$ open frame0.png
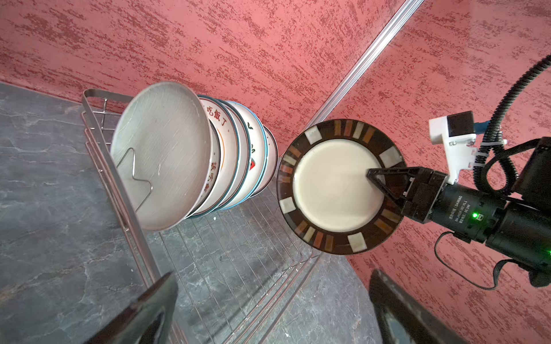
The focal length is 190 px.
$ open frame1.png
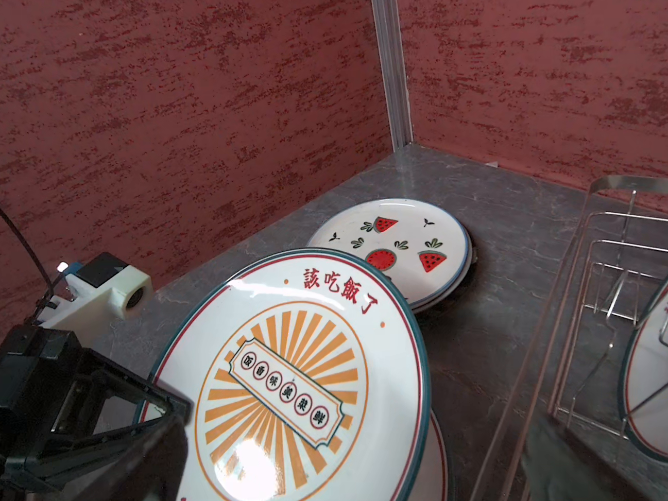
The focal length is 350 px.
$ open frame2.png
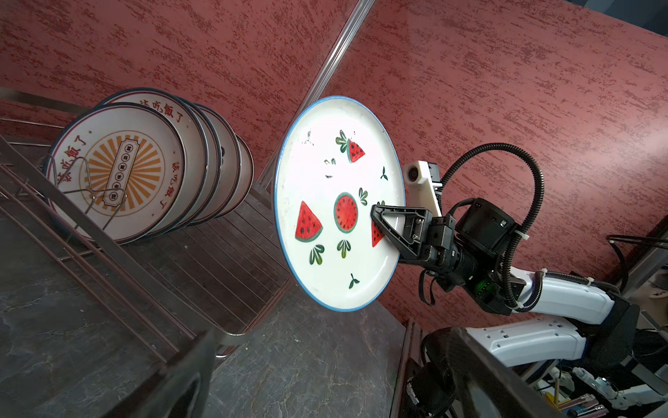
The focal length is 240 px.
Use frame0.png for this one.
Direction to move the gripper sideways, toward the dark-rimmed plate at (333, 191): right.
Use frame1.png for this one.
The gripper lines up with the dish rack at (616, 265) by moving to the right.
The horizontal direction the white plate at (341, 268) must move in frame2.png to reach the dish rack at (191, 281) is left.
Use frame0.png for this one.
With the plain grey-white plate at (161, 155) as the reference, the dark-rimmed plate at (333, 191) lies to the right in the picture.
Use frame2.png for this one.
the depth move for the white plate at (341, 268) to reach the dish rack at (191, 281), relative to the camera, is farther
